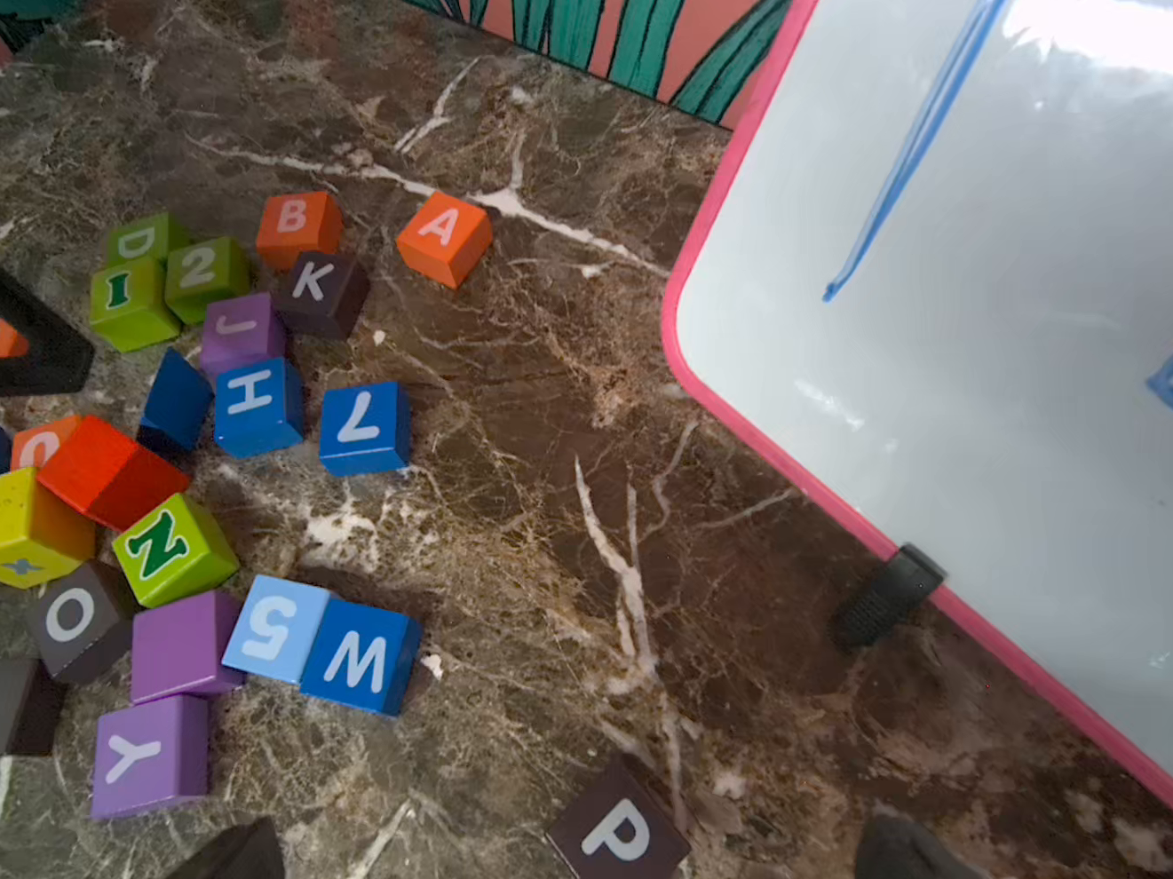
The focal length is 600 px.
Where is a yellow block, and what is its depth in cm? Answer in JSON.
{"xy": [24, 541], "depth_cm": 20.9}
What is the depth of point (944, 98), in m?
0.135
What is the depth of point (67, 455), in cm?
21.9
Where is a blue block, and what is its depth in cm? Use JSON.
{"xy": [367, 415], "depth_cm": 22.7}
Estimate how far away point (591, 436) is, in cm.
23.0
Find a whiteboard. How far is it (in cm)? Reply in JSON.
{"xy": [1042, 296], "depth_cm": 13.4}
